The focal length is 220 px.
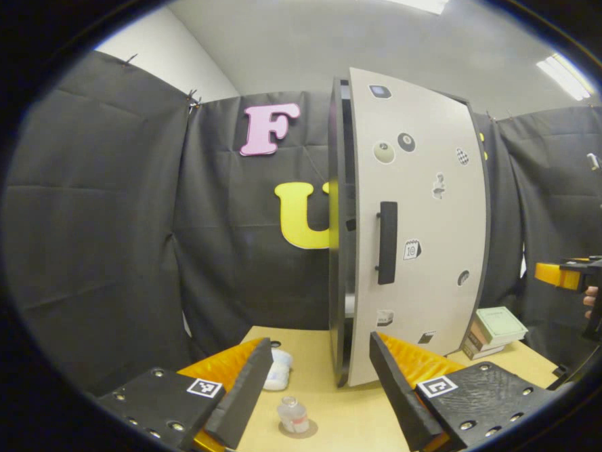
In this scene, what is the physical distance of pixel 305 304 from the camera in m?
0.938

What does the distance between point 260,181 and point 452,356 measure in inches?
44.93

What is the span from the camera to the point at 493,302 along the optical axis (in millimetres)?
725

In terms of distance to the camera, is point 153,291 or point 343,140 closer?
point 343,140

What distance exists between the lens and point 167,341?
2.343 feet

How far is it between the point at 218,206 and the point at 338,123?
0.720m

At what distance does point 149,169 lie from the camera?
0.784 meters

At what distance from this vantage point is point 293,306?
941 mm

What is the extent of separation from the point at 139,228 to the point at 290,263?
0.696 metres

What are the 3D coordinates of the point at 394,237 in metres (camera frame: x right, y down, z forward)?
(0.171, 0.024, 0.370)

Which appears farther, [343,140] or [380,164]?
[343,140]

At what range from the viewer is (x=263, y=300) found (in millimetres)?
946

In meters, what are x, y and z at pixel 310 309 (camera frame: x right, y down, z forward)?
(0.038, 0.440, 0.938)

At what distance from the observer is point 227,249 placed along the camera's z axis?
949 mm

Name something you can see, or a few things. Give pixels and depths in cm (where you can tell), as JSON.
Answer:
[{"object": "pale grey cabinet door", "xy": [413, 226], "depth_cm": 38.7}, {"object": "light wooden table", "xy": [349, 423]}, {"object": "small clear bottle", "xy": [293, 414]}, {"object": "black vertical handle", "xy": [387, 242], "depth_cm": 36.9}]

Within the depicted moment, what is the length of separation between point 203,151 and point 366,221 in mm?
959

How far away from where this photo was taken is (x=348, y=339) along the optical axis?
1.484 ft

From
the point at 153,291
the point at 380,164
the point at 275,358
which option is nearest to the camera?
the point at 380,164
